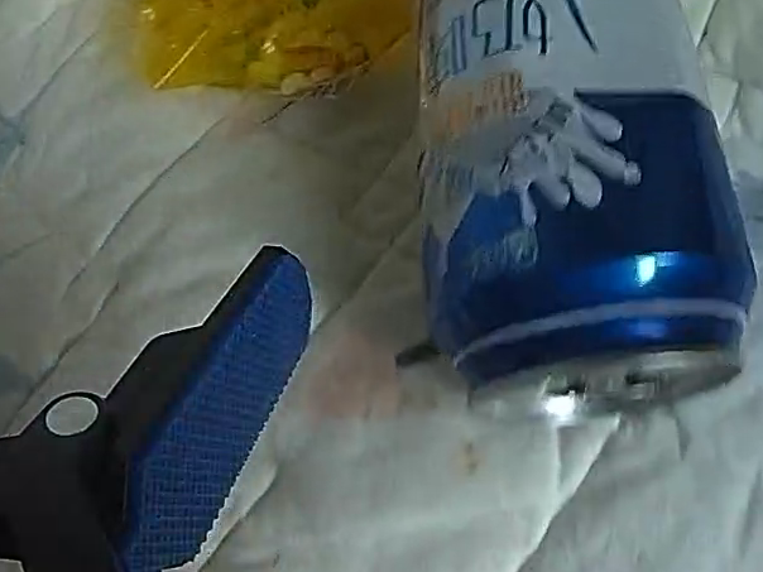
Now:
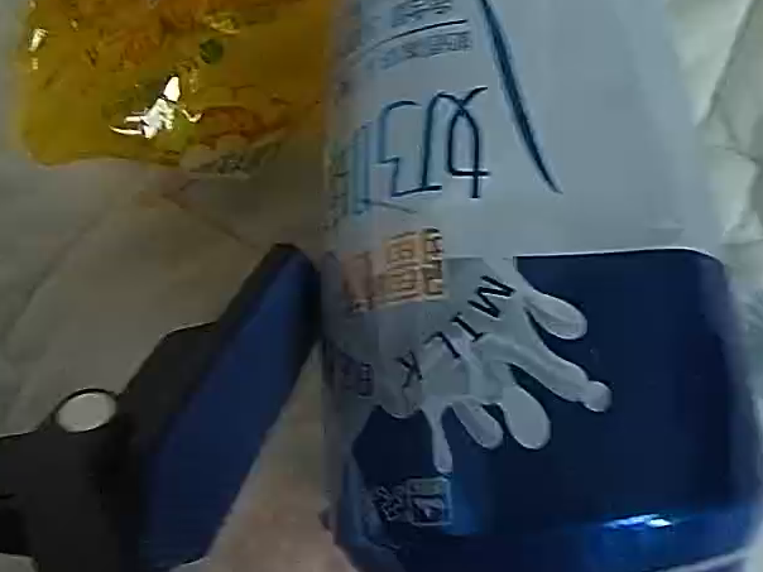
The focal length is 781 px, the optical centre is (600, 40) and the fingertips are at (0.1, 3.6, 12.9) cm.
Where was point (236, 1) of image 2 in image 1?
out of view
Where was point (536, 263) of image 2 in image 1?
[587, 94]
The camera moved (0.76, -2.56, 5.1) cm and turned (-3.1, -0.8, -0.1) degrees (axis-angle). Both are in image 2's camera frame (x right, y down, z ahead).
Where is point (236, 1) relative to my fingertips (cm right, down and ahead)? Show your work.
Same point in image 1: out of view, so can't triangulate
Estimated depth ≈ 14.2 cm
Right of the camera ≈ -7.2 cm
Down from the camera ≈ -0.8 cm
From the fingertips = (right, down, depth) − fingertips = (-7.2, -0.8, 14.2) − (0.1, 3.6, 12.9) = (-7.3, -4.4, 1.3) cm
Would the fingertips close on that exact spot? no
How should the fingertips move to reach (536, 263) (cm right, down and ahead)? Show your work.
Same point in image 1: (587, 94)
Lens distortion: small
Corrected for the turn = (587, 94) rotated by (3.1, 0.8, 0.1) degrees = (598, 52)
Disparity in y = 52 − 263 = -211 px
Pixels from centre = 52 − 40 = 12 px
Depth = (focal length × move down − pixels from centre × move ahead) ÷ disparity = (781 × (-2.56) − 12 × 5.1) ÷ (-211) = (-1999.36 − 61.2) ÷ (-211) = -2060.56 ÷ (-211) = 9.8 cm
Right of the camera = (x − centre x) × depth ÷ focal length = (536 − 600) × 9.8 ÷ 781 = -0.8 cm
Down from the camera = (y − centre y) × depth ÷ focal length = (263 − 40) × 9.8 ÷ 781 = 2.8 cm
From the fingertips = (right, down, depth) − fingertips = (-0.8, 2.8, 9.8) − (0.1, 3.6, 12.9) = (-0.9, -0.8, -3.1) cm
Would the fingertips close on that exact spot? maybe
